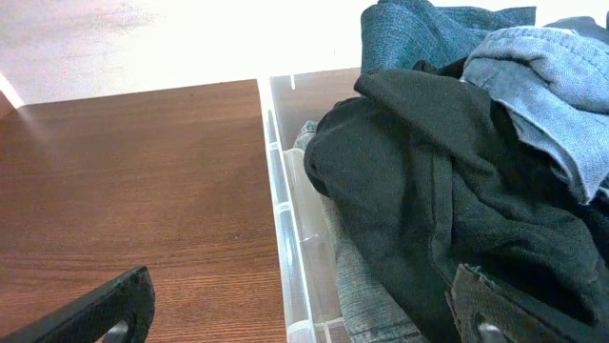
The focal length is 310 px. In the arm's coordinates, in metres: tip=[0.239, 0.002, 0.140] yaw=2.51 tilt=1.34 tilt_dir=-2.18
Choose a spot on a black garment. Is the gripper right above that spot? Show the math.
Black garment: pixel (428, 181)
Spot straight below the gripper: below the image
Offset right in the image ≈ 0.053 m
Offset up in the image ≈ 0.049 m
Image right, in the arm's axes = (cos(yaw), sin(yaw)) = (cos(2.51), sin(2.51)) = (-0.807, 0.590)
Image up, in the arm's axes = (-sin(yaw), cos(yaw)) = (-0.590, -0.807)
Move = offset right × image right + offset up × image up = 0.053 × (-0.807, 0.590) + 0.049 × (-0.590, -0.807) = (-0.072, -0.008) m
New position = tip + move = (0.239, 0.002) + (-0.072, -0.008) = (0.167, -0.006) m
Length of the move = √((-0.072)² + (-0.008)²) = 0.072 m
Lined up (within 0.02 m)? 0.072 ≥ 0.02, so no
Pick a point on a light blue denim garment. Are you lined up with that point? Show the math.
Light blue denim garment: pixel (540, 67)
Spot straight below the gripper: below the image
Offset right in the image ≈ 0.106 m
Offset up in the image ≈ 0.080 m
Image right, in the arm's axes = (cos(yaw), sin(yaw)) = (cos(2.51), sin(2.51)) = (-0.807, 0.590)
Image up, in the arm's axes = (-sin(yaw), cos(yaw)) = (-0.590, -0.807)
Move = offset right × image right + offset up × image up = 0.106 × (-0.807, 0.590) + 0.080 × (-0.590, -0.807) = (-0.133, -0.002) m
New position = tip + move = (0.239, 0.002) + (-0.133, -0.002) = (0.106, 0.000) m
Length of the move = √((-0.133)² + (-0.002)²) = 0.133 m
Lined up (within 0.02 m)? 0.133 ≥ 0.02, so no
